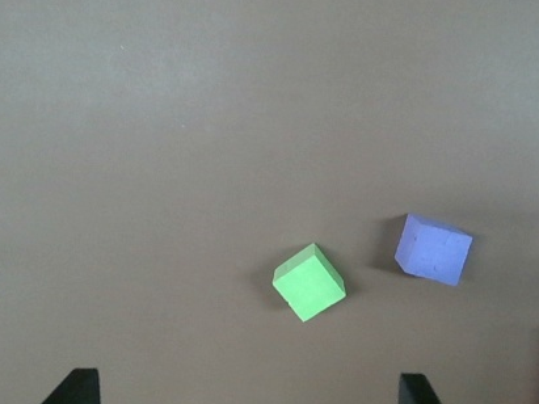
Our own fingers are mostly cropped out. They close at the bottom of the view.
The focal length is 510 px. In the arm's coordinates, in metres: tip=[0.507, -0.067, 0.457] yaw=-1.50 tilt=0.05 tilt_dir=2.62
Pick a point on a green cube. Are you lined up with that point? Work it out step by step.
Green cube: at (308, 281)
Going straight down, the gripper lands at: (285, 208)
Error right in the picture ≈ 0.027 m
Error up in the picture ≈ -0.075 m
Picture right, in the arm's axes = (cos(yaw), sin(yaw)) = (cos(-1.50), sin(-1.50)) = (0.071, -0.997)
Picture up, in the arm's axes = (-sin(yaw), cos(yaw)) = (0.997, 0.071)
Move = error right * picture right + error up * picture up = 0.027 * (0.071, -0.997) + (-0.075) * (0.997, 0.071) = (-0.073, -0.032) m
Target = tip + move = (0.507, -0.067) + (-0.073, -0.032) = (0.434, -0.099) m
Length of the move = sqrt((-0.073)^2 + (-0.032)^2) = 0.080 m
Lined up (within 0.02 m)? 0.080 >= 0.02, so no
